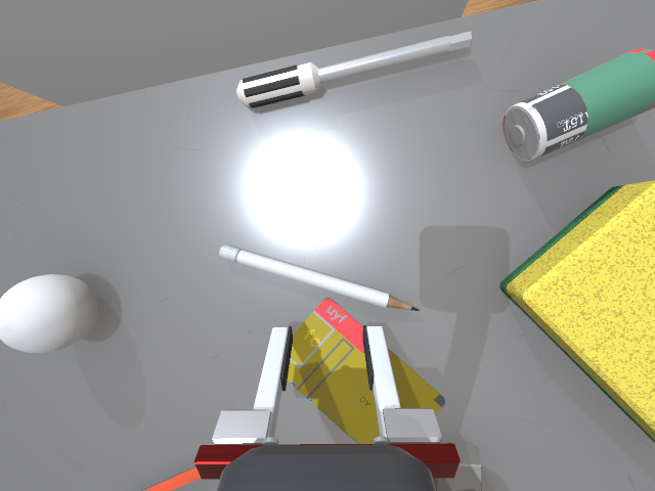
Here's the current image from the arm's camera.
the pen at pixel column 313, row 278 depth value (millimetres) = 155
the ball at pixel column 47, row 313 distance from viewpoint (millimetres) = 147
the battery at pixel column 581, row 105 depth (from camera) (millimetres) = 116
